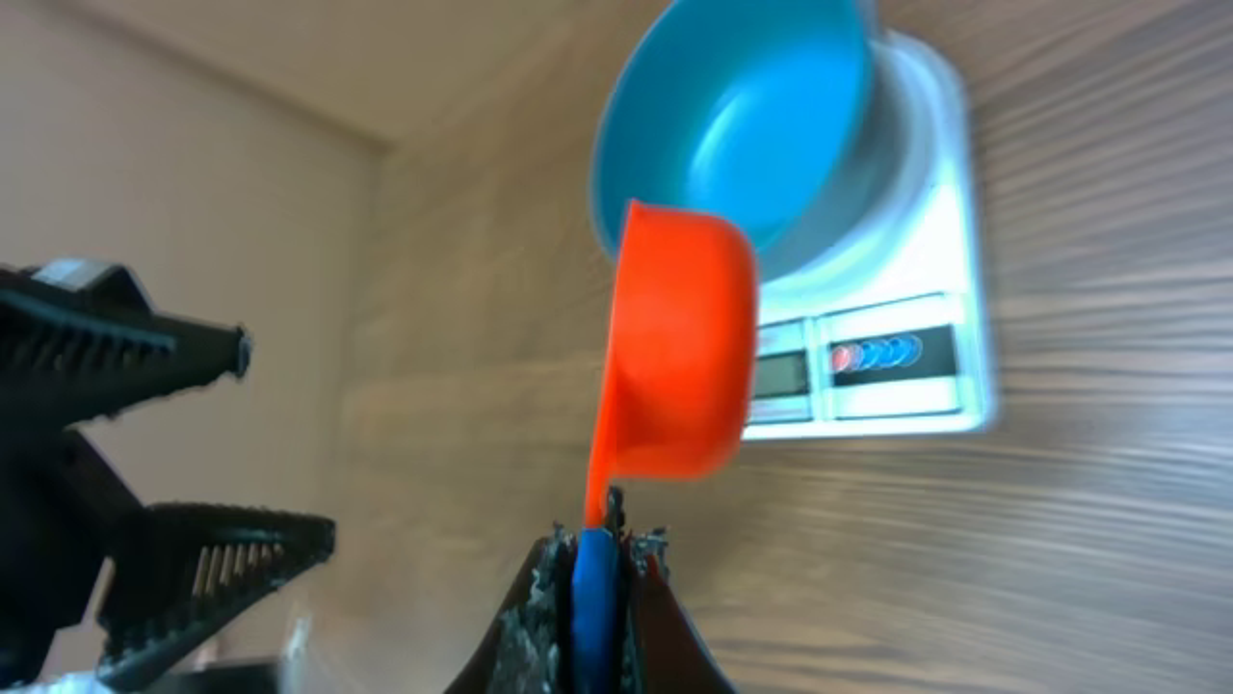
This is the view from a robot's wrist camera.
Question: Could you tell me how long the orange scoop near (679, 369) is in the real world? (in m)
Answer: 0.050

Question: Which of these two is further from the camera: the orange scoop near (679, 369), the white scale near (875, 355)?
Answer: white scale

